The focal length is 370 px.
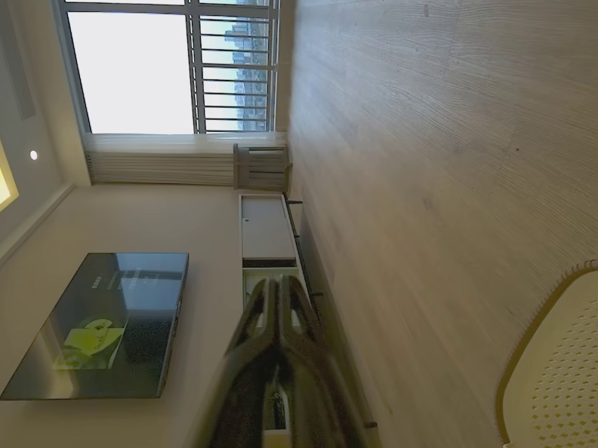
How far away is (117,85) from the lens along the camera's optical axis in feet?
13.61

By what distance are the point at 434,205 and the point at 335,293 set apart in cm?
119.0

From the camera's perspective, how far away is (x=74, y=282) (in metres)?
2.38

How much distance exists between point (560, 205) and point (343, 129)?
1347 mm

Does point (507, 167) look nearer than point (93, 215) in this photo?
Yes

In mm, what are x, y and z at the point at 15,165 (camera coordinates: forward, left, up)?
(3310, 2639, 545)

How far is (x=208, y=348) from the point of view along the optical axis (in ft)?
6.80

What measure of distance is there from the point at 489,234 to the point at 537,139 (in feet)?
0.69

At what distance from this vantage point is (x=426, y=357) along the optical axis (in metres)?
1.07

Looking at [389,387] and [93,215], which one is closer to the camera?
[389,387]

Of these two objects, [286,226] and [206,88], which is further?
[206,88]

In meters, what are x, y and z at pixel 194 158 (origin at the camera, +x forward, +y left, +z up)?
(3.906, 1.102, 0.682)

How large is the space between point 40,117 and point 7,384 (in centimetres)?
304.2

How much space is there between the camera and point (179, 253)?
8.859 ft

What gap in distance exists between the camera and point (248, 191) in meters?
3.88

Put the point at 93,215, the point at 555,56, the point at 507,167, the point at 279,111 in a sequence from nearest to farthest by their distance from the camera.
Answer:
the point at 555,56 < the point at 507,167 < the point at 93,215 < the point at 279,111

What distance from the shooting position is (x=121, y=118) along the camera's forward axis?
4.30 m

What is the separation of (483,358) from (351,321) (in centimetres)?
101.6

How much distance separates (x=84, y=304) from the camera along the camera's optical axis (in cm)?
219.8

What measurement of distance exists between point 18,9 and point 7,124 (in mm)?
1180

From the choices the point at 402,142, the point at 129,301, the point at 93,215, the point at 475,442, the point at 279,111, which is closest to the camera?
the point at 475,442

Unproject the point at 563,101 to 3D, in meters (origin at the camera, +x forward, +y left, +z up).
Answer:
(0.596, -0.406, 0.188)

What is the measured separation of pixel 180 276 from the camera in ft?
8.10
